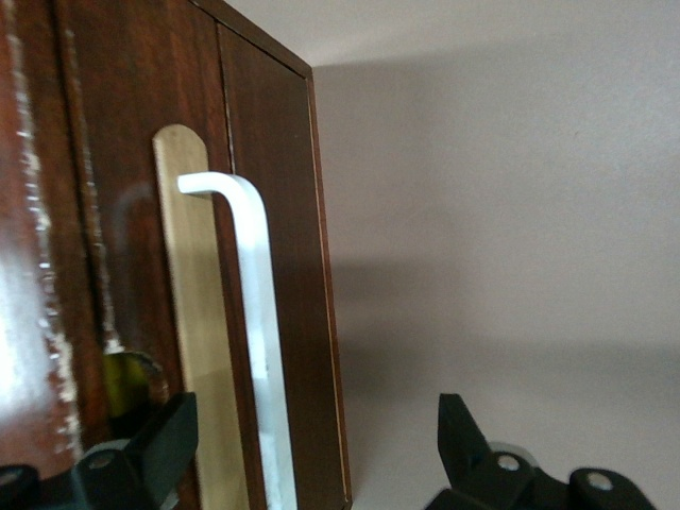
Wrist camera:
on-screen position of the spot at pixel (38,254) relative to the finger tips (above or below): above
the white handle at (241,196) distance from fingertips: 9.1 centimeters
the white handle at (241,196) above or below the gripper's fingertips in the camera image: above
